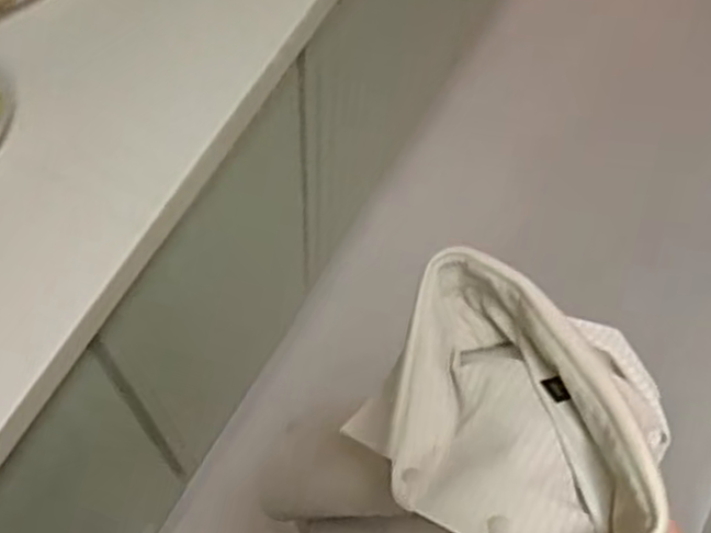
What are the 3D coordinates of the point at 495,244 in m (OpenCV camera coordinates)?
(0.271, -0.041, 1.674)

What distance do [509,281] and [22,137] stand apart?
0.517 meters

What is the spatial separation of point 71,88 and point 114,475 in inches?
24.38

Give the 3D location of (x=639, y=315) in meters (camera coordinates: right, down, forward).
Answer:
(0.550, 0.100, 1.676)

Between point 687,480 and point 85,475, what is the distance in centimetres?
103.8

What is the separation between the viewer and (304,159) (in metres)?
1.142

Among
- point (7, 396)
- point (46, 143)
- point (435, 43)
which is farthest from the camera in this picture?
point (435, 43)

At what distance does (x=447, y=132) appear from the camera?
5.399 ft

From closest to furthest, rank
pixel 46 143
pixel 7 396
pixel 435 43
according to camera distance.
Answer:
pixel 7 396 < pixel 46 143 < pixel 435 43

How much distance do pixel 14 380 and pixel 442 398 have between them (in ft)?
1.307

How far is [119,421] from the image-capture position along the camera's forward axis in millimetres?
1126

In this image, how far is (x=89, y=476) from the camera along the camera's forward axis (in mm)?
1104

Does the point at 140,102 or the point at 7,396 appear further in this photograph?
the point at 140,102

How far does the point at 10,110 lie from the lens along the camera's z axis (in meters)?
0.746

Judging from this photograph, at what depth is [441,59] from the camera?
162.5cm

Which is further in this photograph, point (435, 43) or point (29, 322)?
point (435, 43)

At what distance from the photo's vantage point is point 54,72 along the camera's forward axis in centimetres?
76.6

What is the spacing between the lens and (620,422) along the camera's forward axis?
356 mm

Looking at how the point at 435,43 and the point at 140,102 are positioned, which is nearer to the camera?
the point at 140,102

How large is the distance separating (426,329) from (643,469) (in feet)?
0.425

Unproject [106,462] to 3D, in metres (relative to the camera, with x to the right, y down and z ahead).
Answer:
(-0.359, 0.282, 1.125)

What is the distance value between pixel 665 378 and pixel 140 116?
1.179 m

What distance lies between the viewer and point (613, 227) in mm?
1636
